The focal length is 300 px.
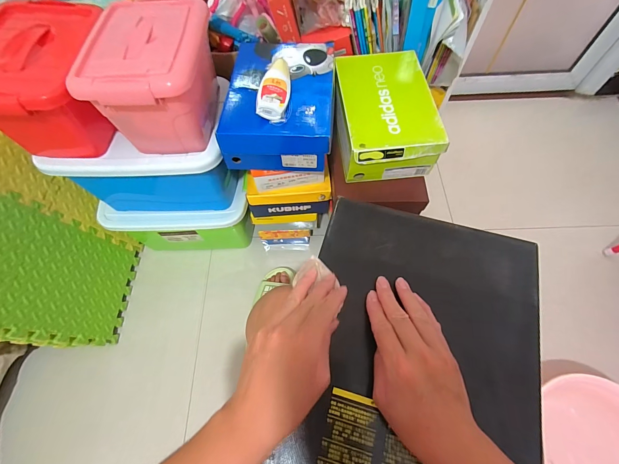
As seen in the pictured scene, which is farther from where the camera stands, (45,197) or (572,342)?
(572,342)

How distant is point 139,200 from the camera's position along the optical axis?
0.876m

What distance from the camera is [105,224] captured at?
0.798 metres

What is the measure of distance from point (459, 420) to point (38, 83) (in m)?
0.721

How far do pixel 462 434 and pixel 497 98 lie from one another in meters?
1.576

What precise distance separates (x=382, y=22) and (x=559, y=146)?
1.108 metres

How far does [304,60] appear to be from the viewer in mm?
636

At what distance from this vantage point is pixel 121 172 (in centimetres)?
60.1

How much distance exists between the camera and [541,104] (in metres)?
1.326

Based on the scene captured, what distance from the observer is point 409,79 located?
0.671 meters

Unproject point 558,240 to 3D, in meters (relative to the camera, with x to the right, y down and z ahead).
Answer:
(0.883, 0.030, 1.061)

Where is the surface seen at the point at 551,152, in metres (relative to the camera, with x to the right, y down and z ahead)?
(1.073, -0.351, 1.323)

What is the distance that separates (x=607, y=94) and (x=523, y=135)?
36.0cm

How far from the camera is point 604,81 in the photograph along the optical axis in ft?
4.087

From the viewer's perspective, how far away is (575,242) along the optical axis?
3.361 ft

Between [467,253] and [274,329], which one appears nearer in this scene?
[274,329]

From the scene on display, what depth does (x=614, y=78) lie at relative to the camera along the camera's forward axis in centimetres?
123.5

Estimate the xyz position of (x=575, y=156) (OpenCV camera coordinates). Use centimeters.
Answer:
(114.1, -32.4, 127.9)

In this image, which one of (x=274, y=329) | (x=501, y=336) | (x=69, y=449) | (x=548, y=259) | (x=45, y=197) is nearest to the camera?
(x=274, y=329)

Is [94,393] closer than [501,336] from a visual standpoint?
No

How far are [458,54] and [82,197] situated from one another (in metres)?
1.039

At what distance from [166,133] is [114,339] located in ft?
2.159

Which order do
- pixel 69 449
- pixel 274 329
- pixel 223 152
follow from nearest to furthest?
pixel 274 329 → pixel 223 152 → pixel 69 449
